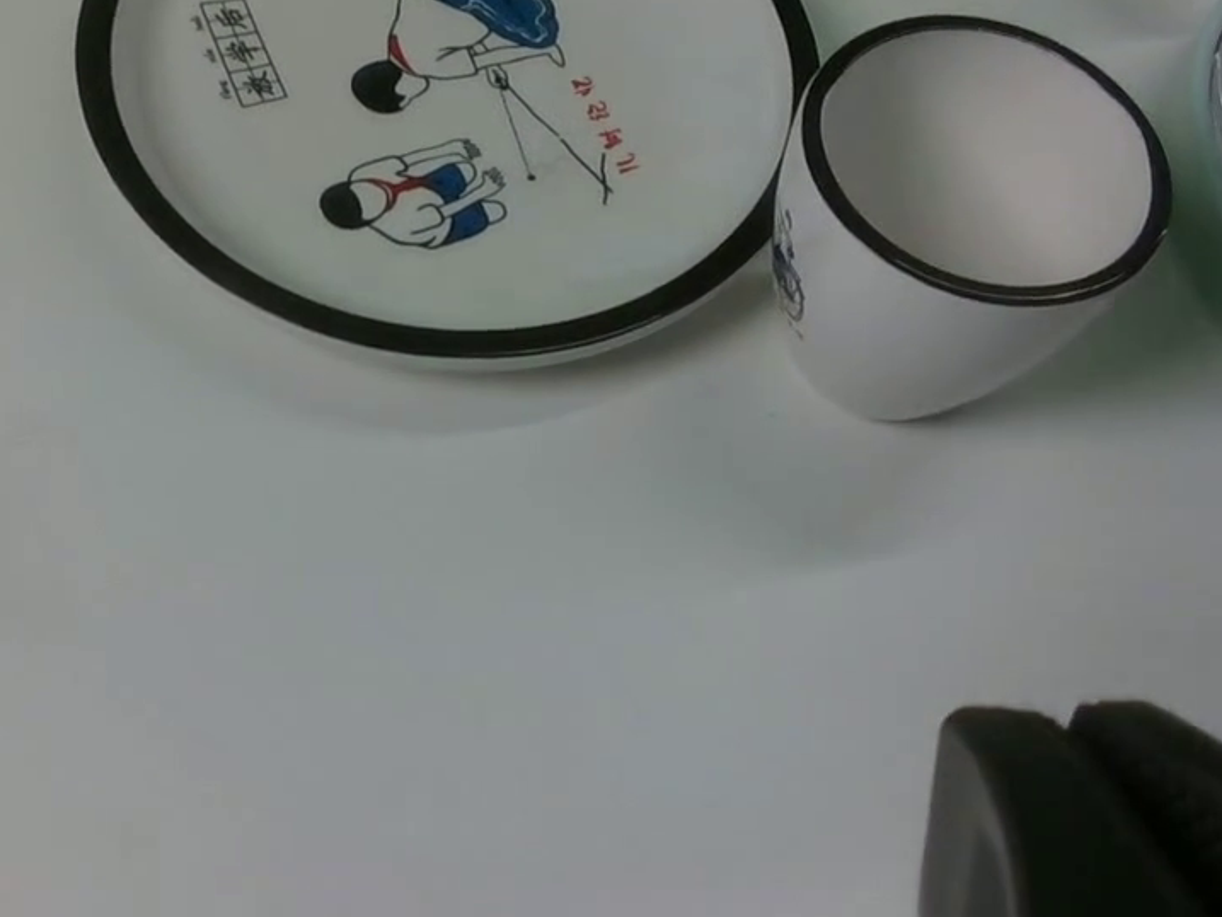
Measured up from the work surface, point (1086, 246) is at 6 cm.
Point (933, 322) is 6 cm above the work surface.
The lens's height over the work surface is 31 cm.
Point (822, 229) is 7 cm above the work surface.
